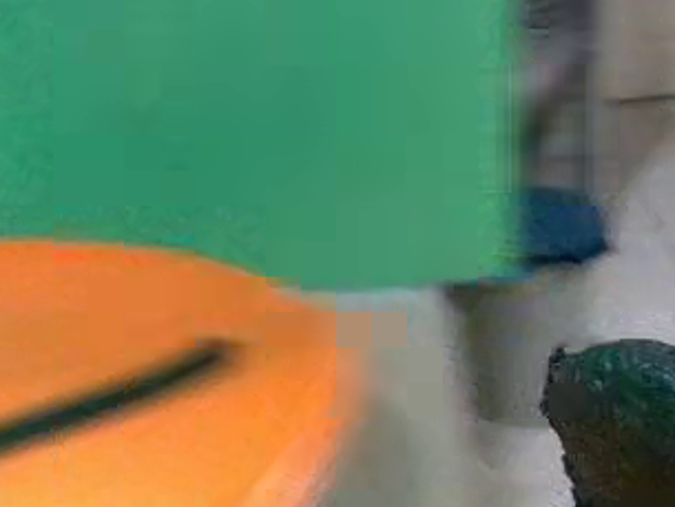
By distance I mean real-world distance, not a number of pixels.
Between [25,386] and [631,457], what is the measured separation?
20.2cm

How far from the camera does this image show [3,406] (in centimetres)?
24.5

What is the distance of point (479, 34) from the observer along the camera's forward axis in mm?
372

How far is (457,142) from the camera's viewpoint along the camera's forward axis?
0.393 meters

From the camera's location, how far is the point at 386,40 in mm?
374

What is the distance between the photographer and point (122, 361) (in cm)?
25.7

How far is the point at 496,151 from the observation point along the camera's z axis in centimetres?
39.5

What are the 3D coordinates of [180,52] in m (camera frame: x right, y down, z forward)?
(-0.067, -0.084, 0.378)

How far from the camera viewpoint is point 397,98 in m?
0.385

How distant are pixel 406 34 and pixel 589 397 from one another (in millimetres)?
294

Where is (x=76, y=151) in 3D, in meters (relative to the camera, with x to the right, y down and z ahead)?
(-0.119, -0.046, 0.399)

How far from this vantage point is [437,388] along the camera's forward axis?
14.48 inches

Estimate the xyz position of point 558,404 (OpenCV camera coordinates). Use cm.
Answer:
(2.4, 1.7, 10.5)

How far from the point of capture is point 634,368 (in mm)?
93
